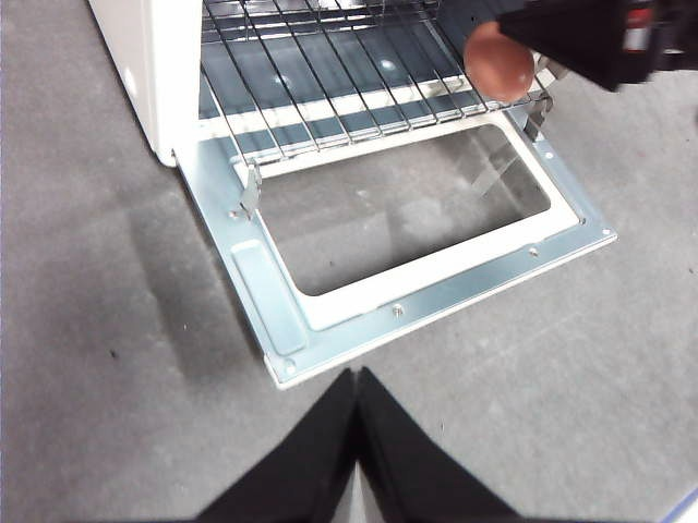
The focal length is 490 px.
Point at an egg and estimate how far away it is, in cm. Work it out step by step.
Pixel: (500, 60)
Endpoints: (467, 40), (527, 89)
Span in pixels = √((527 − 467)² + (89 − 40)²) = 77 px
Real span ≈ 5.2 cm
Depth = focal length × real span / span in pixels = 490 × 5.2 / 77 = 33.1 cm
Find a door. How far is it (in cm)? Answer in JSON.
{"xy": [436, 295], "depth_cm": 33.0}
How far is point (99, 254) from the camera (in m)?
0.307
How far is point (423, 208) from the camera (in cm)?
40.4
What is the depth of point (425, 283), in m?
0.333
